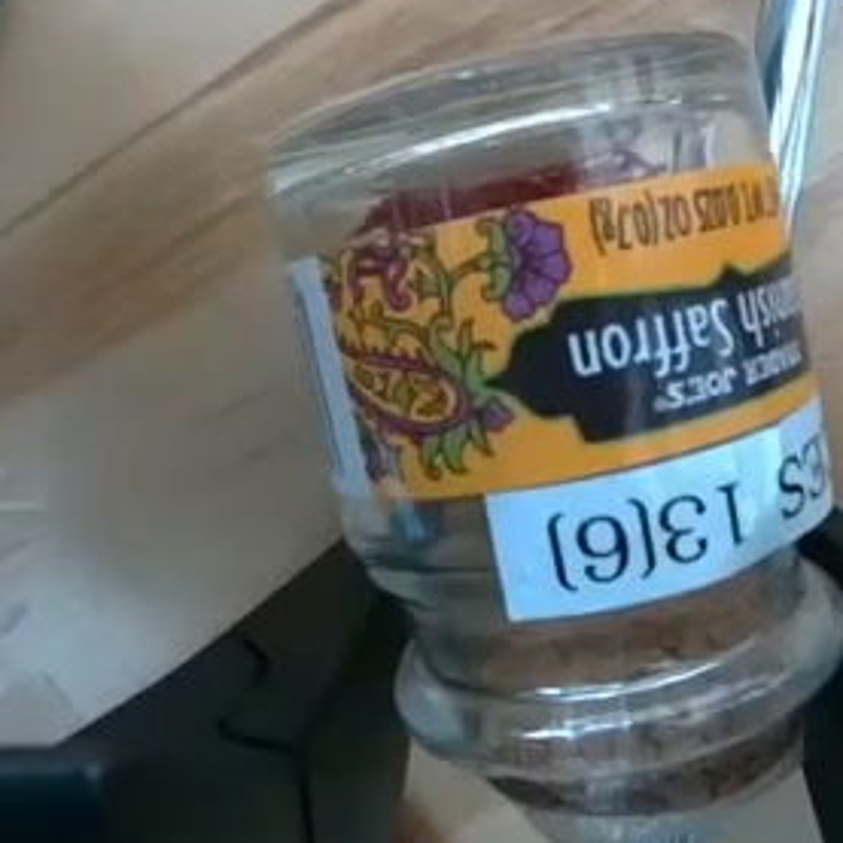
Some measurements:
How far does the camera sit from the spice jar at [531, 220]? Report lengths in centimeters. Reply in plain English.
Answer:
It's 6.5 centimetres away.
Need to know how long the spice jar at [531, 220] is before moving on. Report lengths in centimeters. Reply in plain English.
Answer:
That's around 5.7 centimetres.
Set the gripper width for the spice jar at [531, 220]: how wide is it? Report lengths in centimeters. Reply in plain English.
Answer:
Something like 3.7 centimetres.
